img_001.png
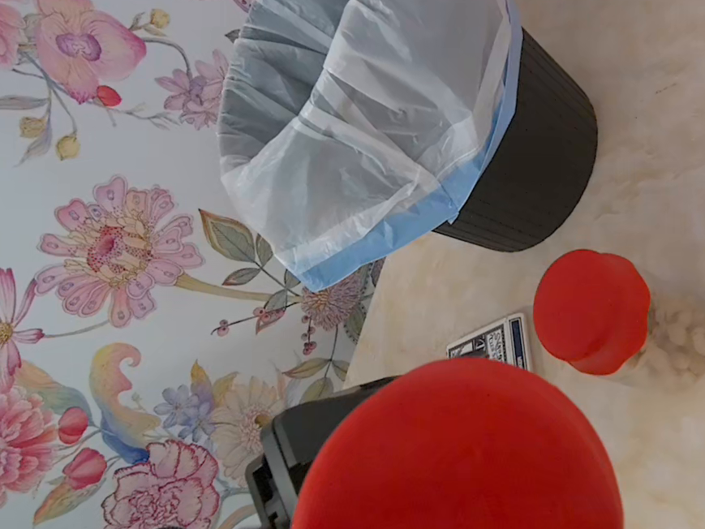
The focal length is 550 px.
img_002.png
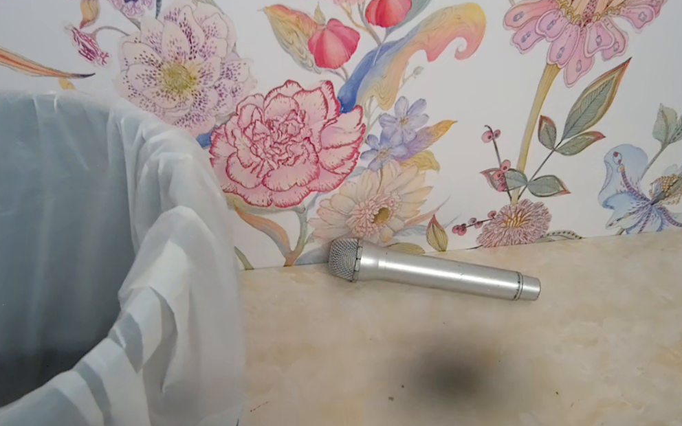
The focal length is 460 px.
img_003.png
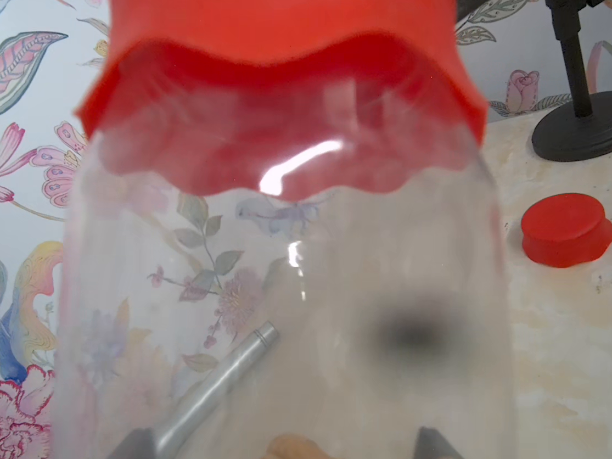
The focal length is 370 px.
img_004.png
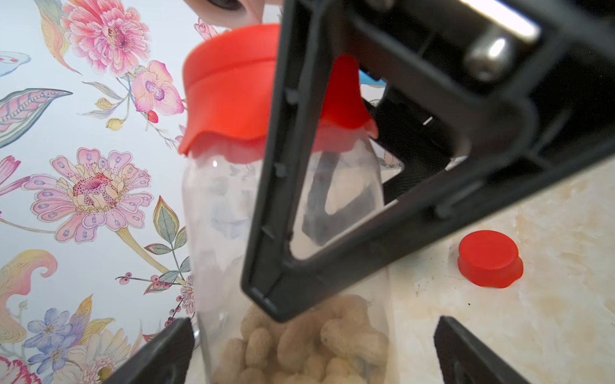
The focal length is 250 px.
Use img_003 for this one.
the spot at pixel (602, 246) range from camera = 35.0 cm
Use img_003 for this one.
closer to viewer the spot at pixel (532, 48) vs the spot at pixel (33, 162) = the spot at pixel (33, 162)
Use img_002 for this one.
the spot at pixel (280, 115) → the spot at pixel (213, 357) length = 29.1 cm
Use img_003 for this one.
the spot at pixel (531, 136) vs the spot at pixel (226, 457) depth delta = 26.7 cm
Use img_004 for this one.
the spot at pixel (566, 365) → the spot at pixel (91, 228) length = 62.5 cm
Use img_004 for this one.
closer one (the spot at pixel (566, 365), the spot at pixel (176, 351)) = the spot at pixel (176, 351)
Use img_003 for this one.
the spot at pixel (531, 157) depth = 50.0 cm
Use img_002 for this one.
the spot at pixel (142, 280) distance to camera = 15.6 cm
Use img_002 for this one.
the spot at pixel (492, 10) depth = 44.6 cm
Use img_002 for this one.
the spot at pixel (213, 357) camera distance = 20.2 cm
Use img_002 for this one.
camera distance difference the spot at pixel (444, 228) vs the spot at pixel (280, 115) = 12.4 cm
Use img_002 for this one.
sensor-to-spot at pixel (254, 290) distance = 51.9 cm
